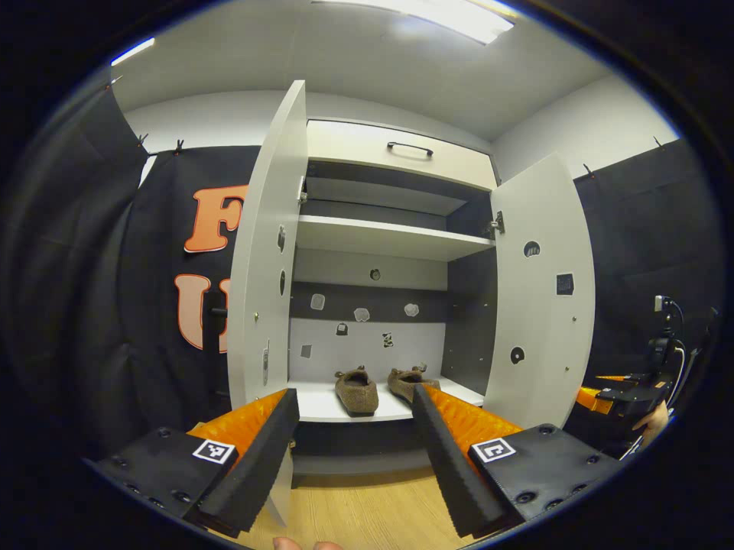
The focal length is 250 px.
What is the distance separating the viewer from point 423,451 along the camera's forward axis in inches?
21.69

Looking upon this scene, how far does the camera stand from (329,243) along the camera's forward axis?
0.641 m

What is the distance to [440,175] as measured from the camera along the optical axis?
1.715 ft

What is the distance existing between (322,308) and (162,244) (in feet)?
2.315

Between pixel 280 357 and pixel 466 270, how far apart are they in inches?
22.35

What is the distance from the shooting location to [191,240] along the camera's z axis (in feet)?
2.410

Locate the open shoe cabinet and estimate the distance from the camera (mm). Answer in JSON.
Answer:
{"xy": [394, 152], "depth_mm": 511}

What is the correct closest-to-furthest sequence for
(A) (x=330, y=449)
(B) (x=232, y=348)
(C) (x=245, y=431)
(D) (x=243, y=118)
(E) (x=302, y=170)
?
(C) (x=245, y=431)
(B) (x=232, y=348)
(E) (x=302, y=170)
(A) (x=330, y=449)
(D) (x=243, y=118)

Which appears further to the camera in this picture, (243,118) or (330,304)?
(243,118)

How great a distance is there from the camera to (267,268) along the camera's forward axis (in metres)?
0.259

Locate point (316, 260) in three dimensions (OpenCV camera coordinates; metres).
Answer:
(-0.150, -0.051, 0.712)

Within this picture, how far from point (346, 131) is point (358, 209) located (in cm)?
29.8

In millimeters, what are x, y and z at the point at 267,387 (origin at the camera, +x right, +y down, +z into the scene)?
(-123, 160, 256)

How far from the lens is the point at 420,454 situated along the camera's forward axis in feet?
1.777

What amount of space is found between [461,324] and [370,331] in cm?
27.9

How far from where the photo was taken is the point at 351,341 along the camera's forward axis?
71.5cm

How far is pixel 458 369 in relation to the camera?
657 mm

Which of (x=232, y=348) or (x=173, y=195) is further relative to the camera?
(x=173, y=195)
